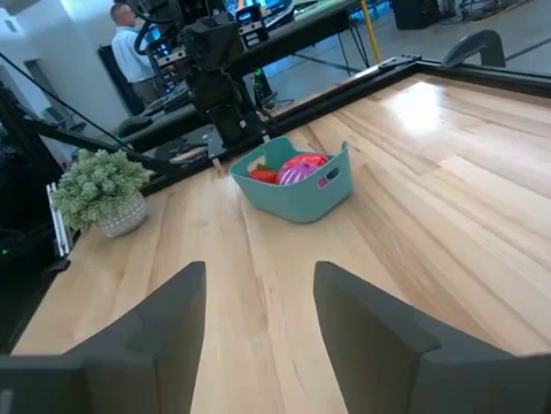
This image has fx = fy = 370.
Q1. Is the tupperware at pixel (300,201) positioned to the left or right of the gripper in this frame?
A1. right

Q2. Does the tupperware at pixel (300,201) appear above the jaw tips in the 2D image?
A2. yes

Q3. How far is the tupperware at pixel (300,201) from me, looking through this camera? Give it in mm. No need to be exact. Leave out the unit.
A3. 404

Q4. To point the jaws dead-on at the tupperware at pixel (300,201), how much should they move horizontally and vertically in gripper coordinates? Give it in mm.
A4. right: 65 and down: 78

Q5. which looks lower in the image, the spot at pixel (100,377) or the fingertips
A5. the spot at pixel (100,377)

